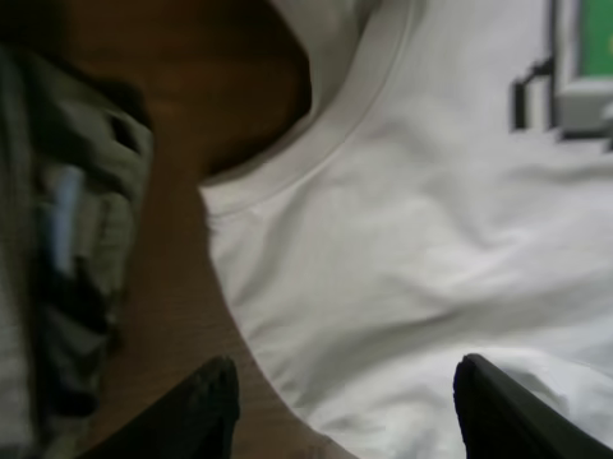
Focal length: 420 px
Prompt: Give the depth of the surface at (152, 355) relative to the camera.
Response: 22.7 centimetres.

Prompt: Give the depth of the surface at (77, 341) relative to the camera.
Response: 19.5 centimetres.

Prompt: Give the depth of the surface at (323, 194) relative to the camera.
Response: 20.8 centimetres.

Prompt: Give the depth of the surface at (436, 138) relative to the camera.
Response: 20.1 centimetres.

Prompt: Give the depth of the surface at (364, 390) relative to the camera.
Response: 22.8 centimetres.

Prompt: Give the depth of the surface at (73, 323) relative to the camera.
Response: 19.2 centimetres.

